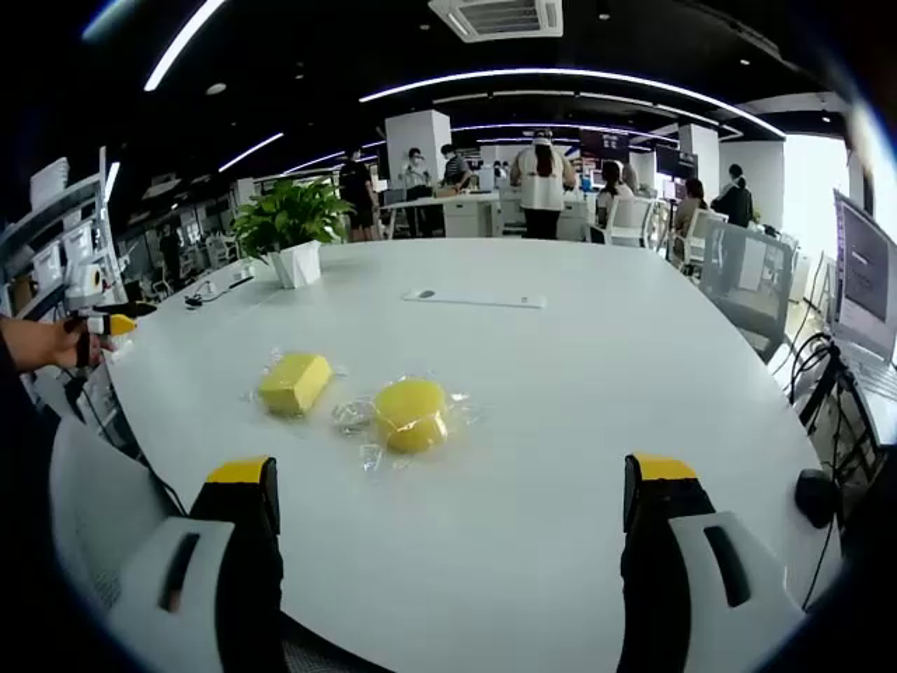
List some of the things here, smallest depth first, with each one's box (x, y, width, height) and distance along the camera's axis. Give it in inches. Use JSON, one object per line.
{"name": "round yellow sponge", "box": [374, 379, 73, 74], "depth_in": 10.9}
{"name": "rectangular yellow sponge", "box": [258, 353, 74, 62], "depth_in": 12.6}
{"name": "white ruler", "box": [402, 290, 145, 18], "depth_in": 24.8}
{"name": "green potted plant", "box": [234, 179, 118, 108], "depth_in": 26.3}
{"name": "white chair", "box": [605, 196, 50, 52], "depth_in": 75.9}
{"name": "black monitor", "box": [580, 130, 49, 33], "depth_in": 93.3}
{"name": "white chair", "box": [496, 188, 30, 48], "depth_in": 120.6}
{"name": "white chair", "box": [206, 237, 29, 32], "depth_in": 183.2}

